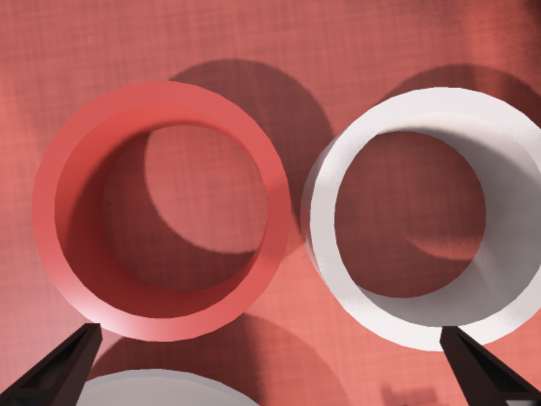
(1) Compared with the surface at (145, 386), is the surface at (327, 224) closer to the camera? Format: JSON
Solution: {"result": true}
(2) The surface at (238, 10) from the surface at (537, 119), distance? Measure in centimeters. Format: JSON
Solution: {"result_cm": 14.4}
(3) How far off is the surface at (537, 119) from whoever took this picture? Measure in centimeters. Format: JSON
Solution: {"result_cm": 21.3}
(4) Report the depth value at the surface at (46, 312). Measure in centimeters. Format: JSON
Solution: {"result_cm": 21.2}
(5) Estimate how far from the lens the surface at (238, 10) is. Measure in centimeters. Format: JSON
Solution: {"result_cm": 21.1}
